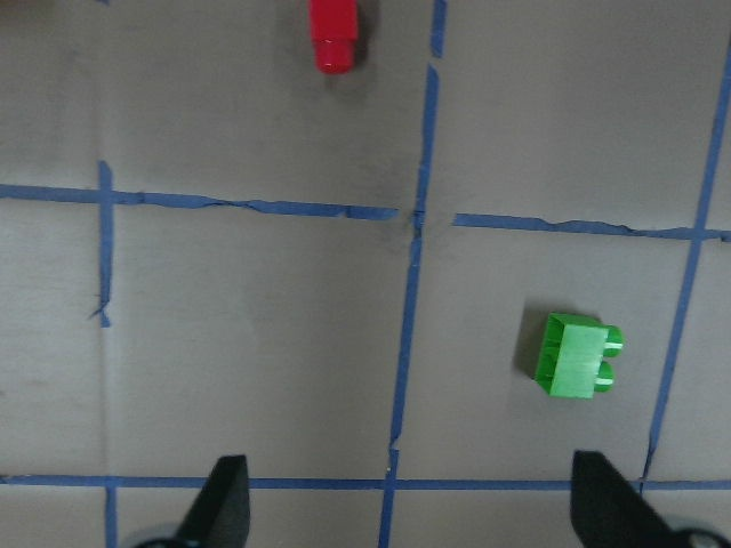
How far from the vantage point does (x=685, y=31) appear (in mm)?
409

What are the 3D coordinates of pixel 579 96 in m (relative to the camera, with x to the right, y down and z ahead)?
(0.165, -0.138, 0.413)

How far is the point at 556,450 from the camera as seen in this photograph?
1.593 feet

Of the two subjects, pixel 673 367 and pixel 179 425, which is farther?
pixel 673 367

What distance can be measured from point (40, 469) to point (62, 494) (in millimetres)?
29

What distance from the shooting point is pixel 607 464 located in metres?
0.136

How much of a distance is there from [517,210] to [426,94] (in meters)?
0.118

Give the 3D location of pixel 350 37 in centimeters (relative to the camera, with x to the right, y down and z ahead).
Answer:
(-1.2, -15.9, 35.7)

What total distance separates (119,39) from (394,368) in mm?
326

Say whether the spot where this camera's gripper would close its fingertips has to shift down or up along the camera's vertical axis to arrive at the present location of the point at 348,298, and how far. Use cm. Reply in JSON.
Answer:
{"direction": "up", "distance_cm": 3.8}

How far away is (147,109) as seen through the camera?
386 millimetres

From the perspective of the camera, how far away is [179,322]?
16.76 inches

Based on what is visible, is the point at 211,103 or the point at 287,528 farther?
the point at 287,528

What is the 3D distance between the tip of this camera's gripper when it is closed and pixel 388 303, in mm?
280

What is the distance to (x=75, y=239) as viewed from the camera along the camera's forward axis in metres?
0.403

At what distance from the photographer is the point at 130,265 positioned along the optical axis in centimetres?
41.2

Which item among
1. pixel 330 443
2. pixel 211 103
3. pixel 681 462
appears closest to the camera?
pixel 211 103

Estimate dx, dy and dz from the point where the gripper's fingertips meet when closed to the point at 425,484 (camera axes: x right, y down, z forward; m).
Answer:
(0.040, 0.133, 0.321)

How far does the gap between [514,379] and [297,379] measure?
188 mm

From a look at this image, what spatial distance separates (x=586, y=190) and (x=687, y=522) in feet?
1.151

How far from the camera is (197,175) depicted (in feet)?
1.314

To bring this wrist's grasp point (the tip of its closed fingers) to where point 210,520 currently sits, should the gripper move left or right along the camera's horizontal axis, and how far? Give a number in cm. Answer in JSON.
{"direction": "left", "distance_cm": 4.5}

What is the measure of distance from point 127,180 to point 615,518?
0.385 metres

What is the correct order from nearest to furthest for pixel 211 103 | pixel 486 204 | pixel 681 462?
pixel 211 103, pixel 486 204, pixel 681 462

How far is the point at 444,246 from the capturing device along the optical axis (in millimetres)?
431

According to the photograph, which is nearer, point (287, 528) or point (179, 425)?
point (179, 425)

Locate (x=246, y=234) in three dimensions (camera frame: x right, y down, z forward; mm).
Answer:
(-95, -31, 414)
